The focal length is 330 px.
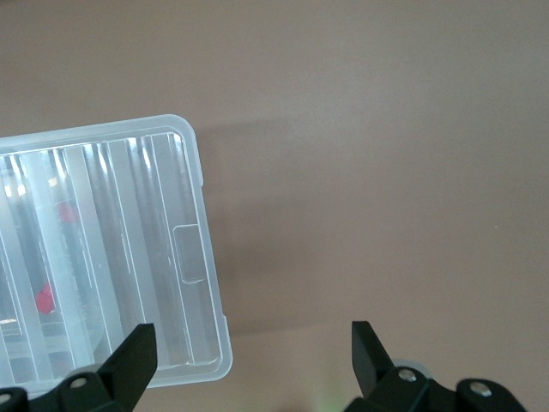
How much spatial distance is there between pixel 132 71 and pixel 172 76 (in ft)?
0.243

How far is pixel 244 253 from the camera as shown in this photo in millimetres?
657

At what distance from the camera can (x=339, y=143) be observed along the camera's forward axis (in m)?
0.622

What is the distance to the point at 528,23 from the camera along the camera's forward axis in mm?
588

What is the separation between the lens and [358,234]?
64.9 cm

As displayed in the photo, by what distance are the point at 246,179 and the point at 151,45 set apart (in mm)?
295

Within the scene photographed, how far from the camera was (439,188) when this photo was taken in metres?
0.634

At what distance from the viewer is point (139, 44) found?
594 mm

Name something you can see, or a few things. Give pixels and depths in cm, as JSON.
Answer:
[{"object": "brown table", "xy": [386, 171], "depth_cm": 63.0}]

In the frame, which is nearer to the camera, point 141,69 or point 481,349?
point 141,69

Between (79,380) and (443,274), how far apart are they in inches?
27.12

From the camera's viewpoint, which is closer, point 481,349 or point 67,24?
point 67,24

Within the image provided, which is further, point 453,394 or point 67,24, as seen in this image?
point 67,24

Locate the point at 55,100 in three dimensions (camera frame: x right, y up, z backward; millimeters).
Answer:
(-411, 198, -610)

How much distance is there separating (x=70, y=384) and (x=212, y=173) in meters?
0.545

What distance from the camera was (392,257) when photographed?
2.152 feet

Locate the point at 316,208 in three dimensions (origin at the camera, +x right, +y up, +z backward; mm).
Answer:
(76, -2, -642)

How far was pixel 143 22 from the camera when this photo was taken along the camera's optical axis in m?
0.588
